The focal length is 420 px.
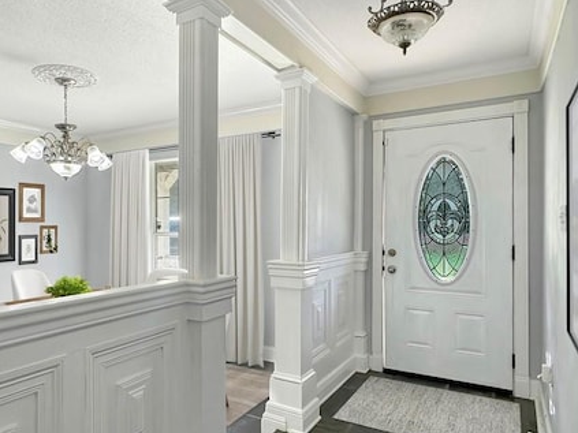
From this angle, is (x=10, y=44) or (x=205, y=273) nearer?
(x=205, y=273)

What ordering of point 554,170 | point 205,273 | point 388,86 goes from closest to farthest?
point 205,273 < point 554,170 < point 388,86

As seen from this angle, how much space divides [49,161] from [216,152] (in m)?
2.17

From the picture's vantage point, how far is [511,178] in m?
3.52

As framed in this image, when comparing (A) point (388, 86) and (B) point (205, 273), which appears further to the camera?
(A) point (388, 86)

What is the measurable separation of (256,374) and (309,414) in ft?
4.40

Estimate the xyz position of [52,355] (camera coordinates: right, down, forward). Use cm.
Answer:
(-75, 44, 125)

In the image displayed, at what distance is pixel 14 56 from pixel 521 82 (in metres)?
3.75

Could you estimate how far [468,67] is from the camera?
3.56 meters

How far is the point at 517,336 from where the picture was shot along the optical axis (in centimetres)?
349

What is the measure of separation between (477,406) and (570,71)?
7.77 ft

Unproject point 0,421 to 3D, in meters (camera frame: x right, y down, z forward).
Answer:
(-0.82, 0.59, 1.11)

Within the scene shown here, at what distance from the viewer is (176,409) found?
1758 mm

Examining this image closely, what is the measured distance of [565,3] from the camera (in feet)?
6.78

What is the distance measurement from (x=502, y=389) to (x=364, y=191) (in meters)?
1.87

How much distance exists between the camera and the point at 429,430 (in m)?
2.85

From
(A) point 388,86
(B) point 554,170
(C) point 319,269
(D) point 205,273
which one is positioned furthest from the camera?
(A) point 388,86

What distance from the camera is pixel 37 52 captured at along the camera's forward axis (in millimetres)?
2761

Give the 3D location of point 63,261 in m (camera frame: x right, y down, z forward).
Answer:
(-2.97, 0.59, 5.23)

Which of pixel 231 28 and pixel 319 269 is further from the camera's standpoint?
pixel 319 269

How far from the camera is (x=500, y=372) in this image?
139 inches

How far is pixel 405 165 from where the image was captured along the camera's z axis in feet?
12.5

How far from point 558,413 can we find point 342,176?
6.92 feet
